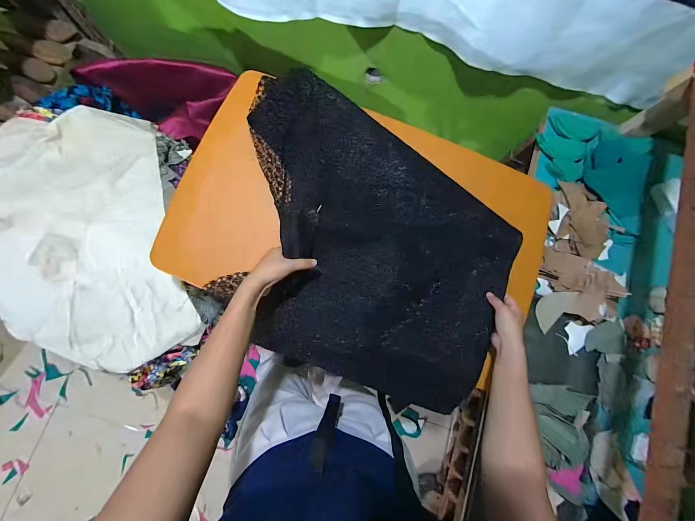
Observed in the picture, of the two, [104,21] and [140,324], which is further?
[104,21]

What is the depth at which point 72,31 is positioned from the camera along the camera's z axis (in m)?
1.166

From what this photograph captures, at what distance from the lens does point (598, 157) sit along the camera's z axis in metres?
0.777

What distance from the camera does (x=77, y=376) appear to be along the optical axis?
1.235 meters

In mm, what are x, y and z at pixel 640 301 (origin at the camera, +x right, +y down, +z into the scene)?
(748, 105, 764)

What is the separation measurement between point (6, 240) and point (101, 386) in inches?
34.56

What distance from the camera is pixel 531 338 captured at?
2.282 feet

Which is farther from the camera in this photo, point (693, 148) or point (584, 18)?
point (584, 18)

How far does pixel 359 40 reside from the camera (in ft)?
2.940

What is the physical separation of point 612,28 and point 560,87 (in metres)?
0.176

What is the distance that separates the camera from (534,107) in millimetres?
910

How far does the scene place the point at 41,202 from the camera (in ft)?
2.152

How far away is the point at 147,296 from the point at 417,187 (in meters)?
0.666

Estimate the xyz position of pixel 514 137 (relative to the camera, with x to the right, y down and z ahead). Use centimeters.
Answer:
(56.4, -41.7, 101.3)

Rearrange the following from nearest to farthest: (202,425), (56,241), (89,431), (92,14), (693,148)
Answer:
(202,425) → (693,148) → (56,241) → (92,14) → (89,431)

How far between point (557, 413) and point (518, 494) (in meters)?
0.405

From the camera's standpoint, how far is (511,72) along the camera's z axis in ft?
2.668

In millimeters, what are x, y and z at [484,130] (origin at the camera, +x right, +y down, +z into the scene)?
(478, -452, 1040)

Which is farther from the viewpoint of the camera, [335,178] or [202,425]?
[335,178]

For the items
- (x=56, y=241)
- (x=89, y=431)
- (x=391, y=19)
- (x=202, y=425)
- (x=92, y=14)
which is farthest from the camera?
(x=89, y=431)

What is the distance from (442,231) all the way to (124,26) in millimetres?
1417

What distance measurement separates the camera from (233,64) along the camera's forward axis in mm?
1211

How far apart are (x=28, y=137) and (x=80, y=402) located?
1.089 m
